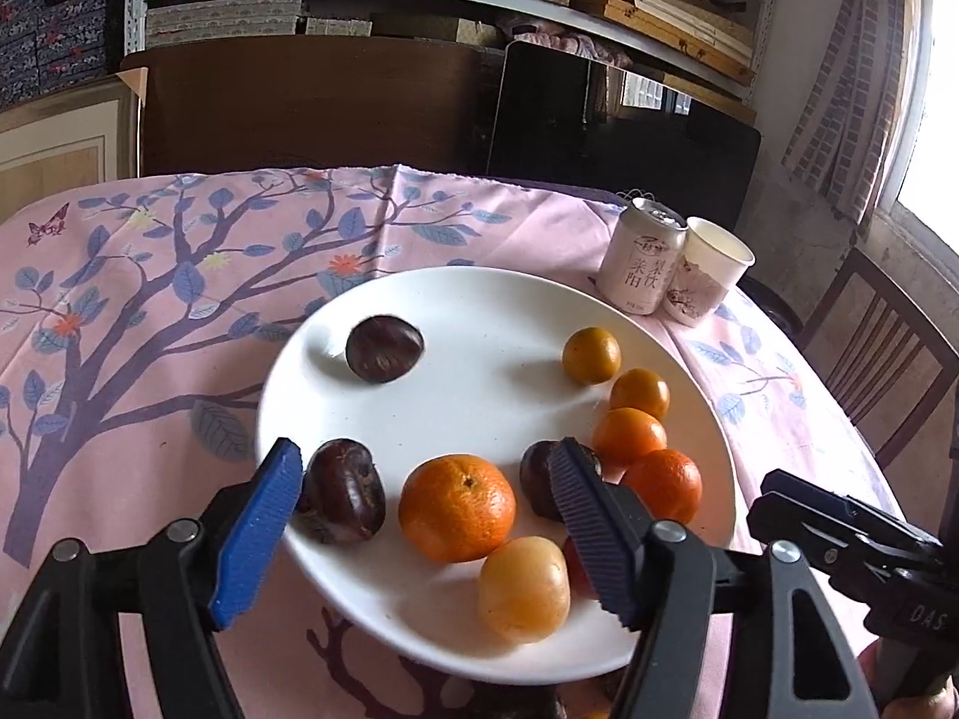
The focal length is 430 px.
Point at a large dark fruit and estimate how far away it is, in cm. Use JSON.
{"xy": [385, 347], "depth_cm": 23.9}
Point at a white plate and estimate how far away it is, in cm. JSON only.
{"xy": [487, 389], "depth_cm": 25.6}
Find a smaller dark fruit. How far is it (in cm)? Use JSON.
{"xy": [534, 465], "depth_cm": 19.3}
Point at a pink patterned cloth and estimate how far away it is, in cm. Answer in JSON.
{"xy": [80, 385], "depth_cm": 20.4}
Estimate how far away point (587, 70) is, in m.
0.87
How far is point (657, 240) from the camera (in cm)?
30.4
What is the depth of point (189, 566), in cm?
6.1
